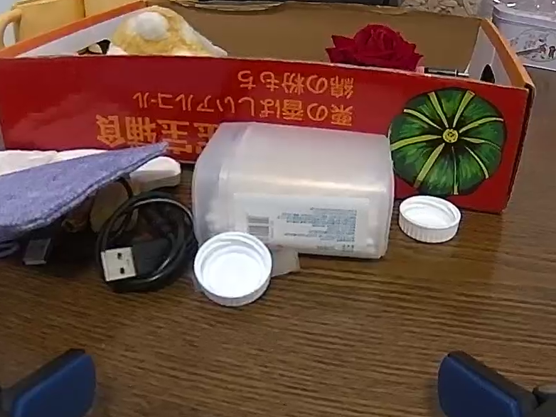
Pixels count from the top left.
(1) Give your best guess for how wide the plastic container seen at (x=304, y=190) is.
A: 65.8 cm
B: 16.5 cm
C: 8.3 cm
D: 32.9 cm
Solution: C
(2) When you look at this picture and think about how far things are from the camera, which would you say is nearer, the plastic container seen at (x=304, y=190) or the red rose seen at (x=375, y=45)?
A: the plastic container
B: the red rose
Solution: A
